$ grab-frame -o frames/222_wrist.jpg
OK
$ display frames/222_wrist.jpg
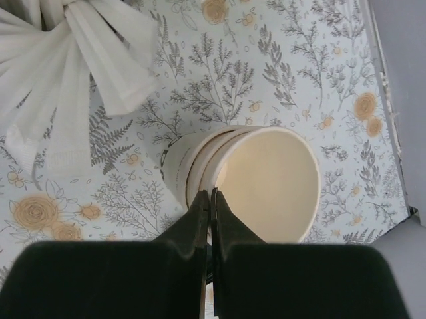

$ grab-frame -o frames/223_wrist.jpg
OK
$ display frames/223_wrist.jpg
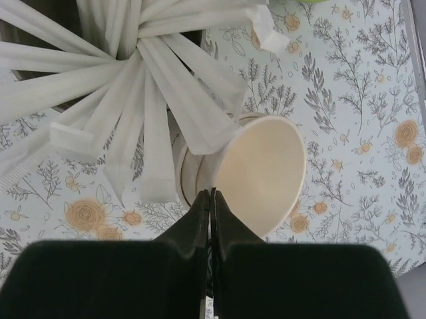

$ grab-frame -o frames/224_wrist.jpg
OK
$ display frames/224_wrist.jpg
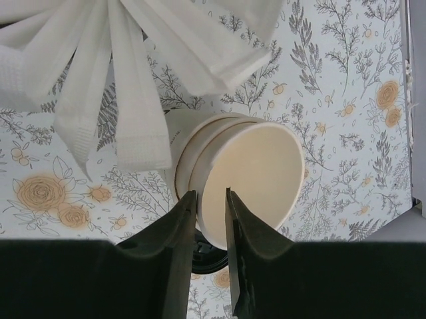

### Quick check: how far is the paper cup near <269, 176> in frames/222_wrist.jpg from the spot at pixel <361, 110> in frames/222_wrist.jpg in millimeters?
259

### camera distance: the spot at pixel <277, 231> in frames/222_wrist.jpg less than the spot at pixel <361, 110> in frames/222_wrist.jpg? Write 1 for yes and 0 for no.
1

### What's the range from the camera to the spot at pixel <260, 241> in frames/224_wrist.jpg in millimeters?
77

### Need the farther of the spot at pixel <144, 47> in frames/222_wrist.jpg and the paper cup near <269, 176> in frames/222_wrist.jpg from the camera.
paper cup near <269, 176> in frames/222_wrist.jpg

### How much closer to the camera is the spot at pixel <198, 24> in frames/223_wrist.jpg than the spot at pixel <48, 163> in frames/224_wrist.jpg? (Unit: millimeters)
127

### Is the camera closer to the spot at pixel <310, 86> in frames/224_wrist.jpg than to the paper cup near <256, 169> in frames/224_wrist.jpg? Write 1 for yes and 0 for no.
0

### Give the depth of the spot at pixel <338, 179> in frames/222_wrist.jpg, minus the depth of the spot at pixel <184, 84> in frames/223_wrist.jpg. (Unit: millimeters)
268

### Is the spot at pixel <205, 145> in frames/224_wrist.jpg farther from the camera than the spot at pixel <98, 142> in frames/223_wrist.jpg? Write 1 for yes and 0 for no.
1

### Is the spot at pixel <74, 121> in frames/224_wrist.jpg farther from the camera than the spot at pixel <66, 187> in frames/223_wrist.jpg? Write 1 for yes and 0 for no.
0

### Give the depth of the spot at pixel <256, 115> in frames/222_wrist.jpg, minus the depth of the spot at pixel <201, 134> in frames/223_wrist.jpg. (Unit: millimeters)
222

